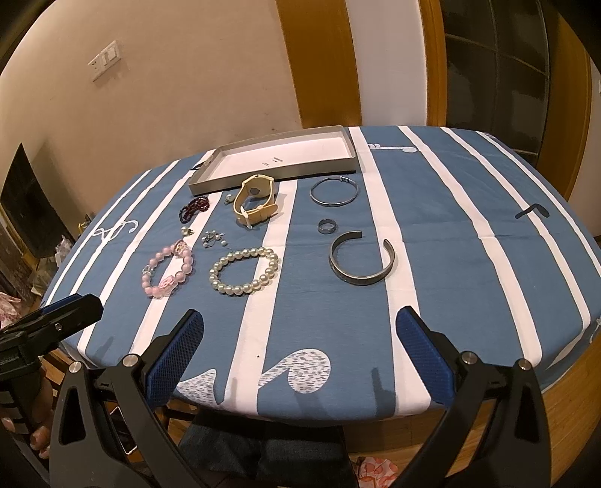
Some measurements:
point (223, 192) to point (169, 186) straight line (centimetres) = 20.6
point (335, 329) → point (234, 239) length (centimetres) = 17.3
true distance point (324, 70) to point (160, 216) (centimetres) = 50.4
camera distance difference point (324, 70) vs point (223, 192) (centimetres) = 7.1
camera-nearest of point (160, 216) and point (169, 186) = point (160, 216)
greater camera distance (point (234, 239), point (335, 329)) = point (234, 239)
point (348, 48) z distance from camera (centimetres) = 40.5
